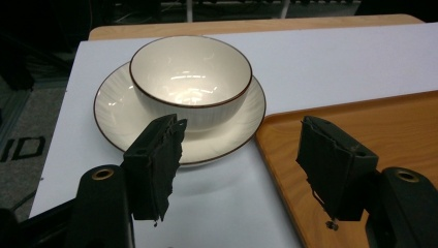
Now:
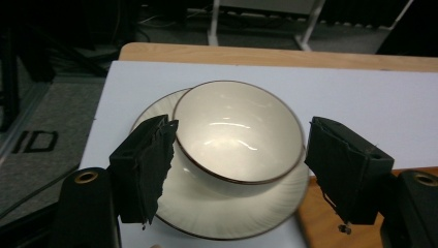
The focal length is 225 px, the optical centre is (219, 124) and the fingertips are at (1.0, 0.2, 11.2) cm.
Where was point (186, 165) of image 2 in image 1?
[149, 105]
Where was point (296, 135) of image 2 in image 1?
[247, 71]
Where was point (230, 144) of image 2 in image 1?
[191, 92]
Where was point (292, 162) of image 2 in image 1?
[243, 88]
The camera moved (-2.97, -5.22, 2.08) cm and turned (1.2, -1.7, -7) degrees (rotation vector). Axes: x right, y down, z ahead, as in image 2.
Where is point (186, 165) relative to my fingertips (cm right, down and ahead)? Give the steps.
In image 1: (149, 105)
Lens distortion: small
Corrected for the turn = (149, 105) rotated by (-1.2, 1.7, 7) degrees = (159, 102)
Parallax in y = 102 − 165 = -63 px
Pixels from centre = 102 − 124 = -22 px
Depth = (focal length × move down − pixels from centre × move ahead) / parallax = (225 × (-5.22) − (-22) × 2.08) / (-63) = (-1174.5 − (-45.76)) / (-63) = -1128.74 / (-63) = 17.9 cm
Right of the camera = (x − centre x) × depth / focal length = (186 − 219) × 17.9 / 225 = -2.6 cm
Down from the camera = (y − centre y) × depth / focal length = (165 − 124) × 17.9 / 225 = 3.3 cm
From the fingertips = (right, down, depth) − fingertips = (-2.6, 3.3, 17.9) − (1.0, 0.2, 11.2) = (-3.6, 3.1, 6.7) cm
Between the fingers? no
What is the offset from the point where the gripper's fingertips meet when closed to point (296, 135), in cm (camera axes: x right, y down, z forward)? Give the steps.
In image 1: (247, 71)
Lens distortion: small
Corrected for the turn = (247, 71) rotated by (-1.2, 1.7, 7) degrees = (260, 80)
Parallax in y = 80 − 135 = -55 px
Pixels from centre = 80 − 124 = -44 px
Depth = (focal length × move down − pixels from centre × move ahead) / parallax = (225 × (-5.22) − (-44) × 2.08) / (-55) = (-1174.5 − (-91.52)) / (-55) = -1082.98 / (-55) = 19.7 cm
Right of the camera = (x − centre x) × depth / focal length = (296 − 219) × 19.7 / 225 = 6.7 cm
Down from the camera = (y − centre y) × depth / focal length = (135 − 124) × 19.7 / 225 = 1.0 cm
From the fingertips = (right, down, depth) − fingertips = (6.7, 1.0, 19.7) − (1.0, 0.2, 11.2) = (5.7, 0.8, 8.5) cm
Between the fingers? no
